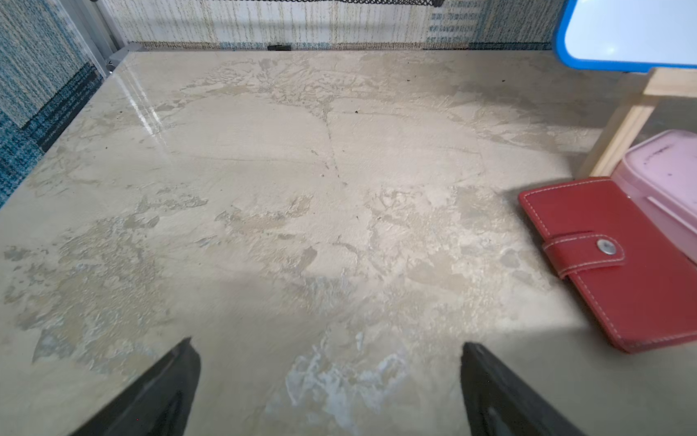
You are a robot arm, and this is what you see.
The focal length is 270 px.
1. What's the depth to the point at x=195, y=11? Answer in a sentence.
The point at x=195, y=11 sits 0.342 m from the camera.
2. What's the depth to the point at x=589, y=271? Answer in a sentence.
The point at x=589, y=271 sits 0.178 m from the camera.
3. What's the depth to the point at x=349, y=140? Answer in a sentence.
The point at x=349, y=140 sits 0.258 m from the camera.
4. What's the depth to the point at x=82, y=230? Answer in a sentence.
The point at x=82, y=230 sits 0.195 m from the camera.
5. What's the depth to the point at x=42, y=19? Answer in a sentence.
The point at x=42, y=19 sits 0.272 m from the camera.
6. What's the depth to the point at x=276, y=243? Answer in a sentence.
The point at x=276, y=243 sits 0.196 m from the camera.
